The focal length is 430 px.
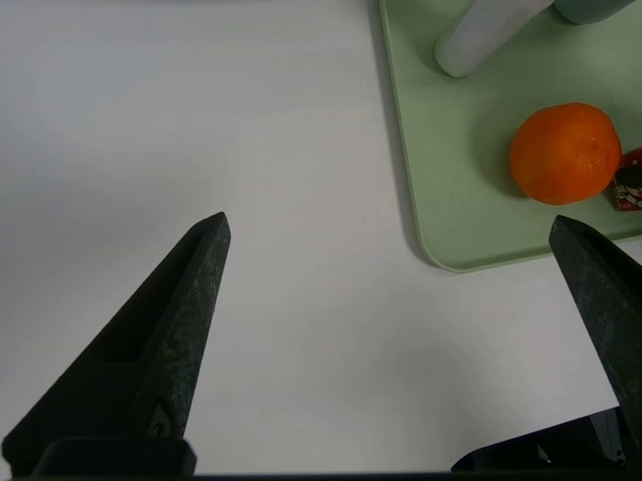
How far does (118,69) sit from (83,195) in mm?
90

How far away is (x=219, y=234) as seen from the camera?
116mm

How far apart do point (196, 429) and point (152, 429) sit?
0.251 meters

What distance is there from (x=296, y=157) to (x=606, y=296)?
0.254 metres

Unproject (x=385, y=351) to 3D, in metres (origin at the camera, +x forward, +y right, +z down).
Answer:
(0.320, 0.049, 0.084)

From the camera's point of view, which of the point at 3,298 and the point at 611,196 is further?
the point at 611,196

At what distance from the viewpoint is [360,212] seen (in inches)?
12.78

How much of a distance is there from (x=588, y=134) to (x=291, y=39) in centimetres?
22.2

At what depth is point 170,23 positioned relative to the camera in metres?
0.315

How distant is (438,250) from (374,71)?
14.8 cm

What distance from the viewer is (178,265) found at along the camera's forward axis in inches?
3.96

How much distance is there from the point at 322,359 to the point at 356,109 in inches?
7.44

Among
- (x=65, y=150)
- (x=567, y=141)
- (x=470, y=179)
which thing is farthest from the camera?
(x=470, y=179)

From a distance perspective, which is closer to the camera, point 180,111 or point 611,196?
point 180,111

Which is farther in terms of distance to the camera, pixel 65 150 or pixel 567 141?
pixel 65 150

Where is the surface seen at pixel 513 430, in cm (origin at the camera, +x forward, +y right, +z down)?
(33.0, 15.4, 15.2)

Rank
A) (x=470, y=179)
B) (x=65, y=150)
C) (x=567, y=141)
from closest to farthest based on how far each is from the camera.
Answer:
1. (x=567, y=141)
2. (x=65, y=150)
3. (x=470, y=179)

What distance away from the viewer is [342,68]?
0.330 metres

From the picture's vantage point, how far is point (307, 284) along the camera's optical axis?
0.316 meters

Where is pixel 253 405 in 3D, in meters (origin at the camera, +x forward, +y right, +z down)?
(0.306, -0.046, 0.116)

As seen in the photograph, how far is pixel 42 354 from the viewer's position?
29.1cm

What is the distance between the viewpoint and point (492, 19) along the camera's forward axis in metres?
0.263

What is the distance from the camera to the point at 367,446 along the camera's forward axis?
31.4 cm
